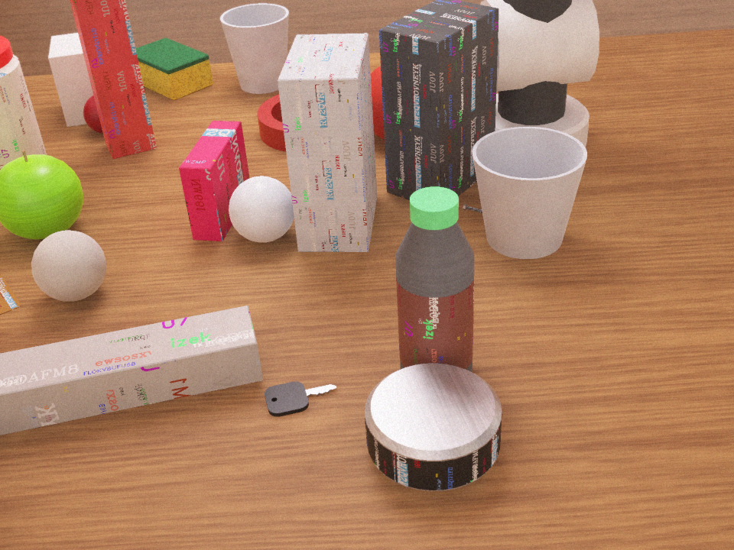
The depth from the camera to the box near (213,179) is 74.8 centimetres.
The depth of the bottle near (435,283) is 55.5 centimetres.
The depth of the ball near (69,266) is 68.5 centimetres.
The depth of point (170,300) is 71.5 centimetres.
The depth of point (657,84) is 99.5 centimetres.
